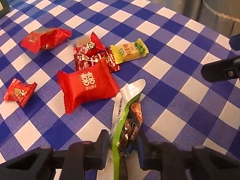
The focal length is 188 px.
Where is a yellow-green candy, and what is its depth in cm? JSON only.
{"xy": [128, 51], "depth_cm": 23.3}
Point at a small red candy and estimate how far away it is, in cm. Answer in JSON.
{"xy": [20, 92], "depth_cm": 19.9}
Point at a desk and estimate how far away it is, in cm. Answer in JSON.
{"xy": [179, 86], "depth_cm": 21.4}
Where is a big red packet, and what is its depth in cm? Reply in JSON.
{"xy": [88, 87], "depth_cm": 19.0}
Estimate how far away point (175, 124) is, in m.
0.188
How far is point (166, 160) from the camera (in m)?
0.082
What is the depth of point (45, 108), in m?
0.205
